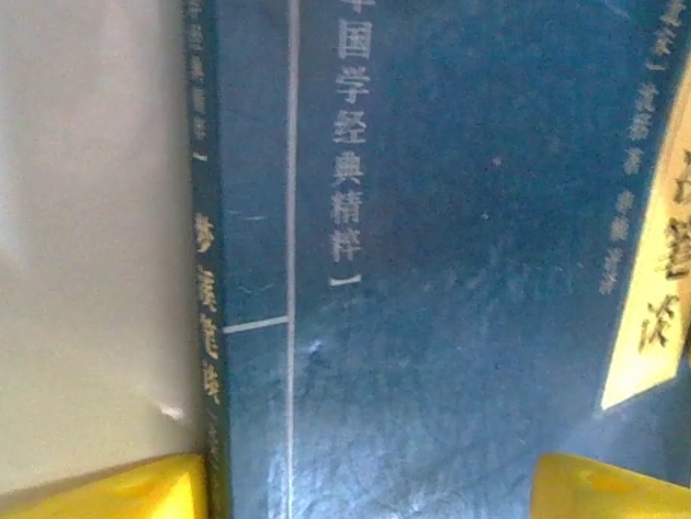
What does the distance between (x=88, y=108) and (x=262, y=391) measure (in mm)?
41

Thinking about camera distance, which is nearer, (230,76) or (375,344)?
(230,76)

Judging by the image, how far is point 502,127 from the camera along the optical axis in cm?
8.5

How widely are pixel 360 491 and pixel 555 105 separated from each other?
2.63 inches

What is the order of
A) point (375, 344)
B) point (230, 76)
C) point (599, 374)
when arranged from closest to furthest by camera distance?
point (230, 76) < point (375, 344) < point (599, 374)

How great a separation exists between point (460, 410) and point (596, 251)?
3.8cm

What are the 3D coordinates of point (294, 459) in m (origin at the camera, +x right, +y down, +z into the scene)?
(-0.007, 0.029, 0.085)

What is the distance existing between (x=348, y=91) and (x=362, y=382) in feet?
0.135

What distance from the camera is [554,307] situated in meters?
0.104

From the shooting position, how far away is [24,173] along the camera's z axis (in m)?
0.068

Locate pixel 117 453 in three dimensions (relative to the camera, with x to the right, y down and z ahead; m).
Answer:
(-0.032, 0.027, 0.085)

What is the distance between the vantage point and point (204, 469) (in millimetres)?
89

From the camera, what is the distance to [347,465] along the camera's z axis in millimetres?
91

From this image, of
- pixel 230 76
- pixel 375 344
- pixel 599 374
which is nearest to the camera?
pixel 230 76

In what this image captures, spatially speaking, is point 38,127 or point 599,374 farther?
point 599,374

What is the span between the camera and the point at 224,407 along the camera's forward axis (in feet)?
0.260

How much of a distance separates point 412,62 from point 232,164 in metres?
0.026

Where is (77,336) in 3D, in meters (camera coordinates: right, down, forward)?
(-0.034, 0.010, 0.077)

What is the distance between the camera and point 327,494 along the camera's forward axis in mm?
91

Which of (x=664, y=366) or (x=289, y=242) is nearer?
(x=289, y=242)

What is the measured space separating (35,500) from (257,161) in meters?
0.056

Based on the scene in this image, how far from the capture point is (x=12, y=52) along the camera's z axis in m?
0.064

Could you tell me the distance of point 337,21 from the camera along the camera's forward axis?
6.8 centimetres
